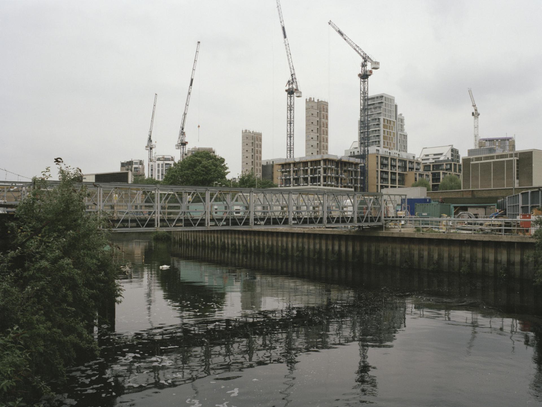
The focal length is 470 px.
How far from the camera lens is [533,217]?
42750mm

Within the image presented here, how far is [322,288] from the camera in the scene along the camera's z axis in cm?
4081

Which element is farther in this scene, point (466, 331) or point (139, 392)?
point (466, 331)

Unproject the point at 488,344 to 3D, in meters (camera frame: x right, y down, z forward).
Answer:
(10.83, 7.04, 23.20)

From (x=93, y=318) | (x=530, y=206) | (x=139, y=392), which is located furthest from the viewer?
(x=530, y=206)

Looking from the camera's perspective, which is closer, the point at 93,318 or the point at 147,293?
the point at 93,318

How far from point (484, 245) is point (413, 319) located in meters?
18.5

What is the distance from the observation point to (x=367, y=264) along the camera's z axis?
5422 cm

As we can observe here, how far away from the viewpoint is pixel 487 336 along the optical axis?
24.7m

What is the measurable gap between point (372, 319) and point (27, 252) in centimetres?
2004

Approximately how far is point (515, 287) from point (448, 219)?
1172 centimetres

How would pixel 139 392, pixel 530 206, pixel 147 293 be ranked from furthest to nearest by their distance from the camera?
pixel 530 206 → pixel 147 293 → pixel 139 392

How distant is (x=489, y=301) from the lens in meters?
33.2

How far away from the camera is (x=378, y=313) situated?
30.4m

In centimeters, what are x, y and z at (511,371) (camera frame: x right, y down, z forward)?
(1009, 706, 1958)

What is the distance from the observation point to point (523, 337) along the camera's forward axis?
2442 centimetres

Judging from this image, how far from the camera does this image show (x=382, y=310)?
103 ft

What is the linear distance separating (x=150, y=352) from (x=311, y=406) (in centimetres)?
923

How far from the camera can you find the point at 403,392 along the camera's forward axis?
57.8 ft

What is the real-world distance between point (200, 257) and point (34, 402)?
2053 inches

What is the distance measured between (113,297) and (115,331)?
271cm

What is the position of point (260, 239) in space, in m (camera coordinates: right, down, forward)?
(-1.61, 5.47, 71.12)
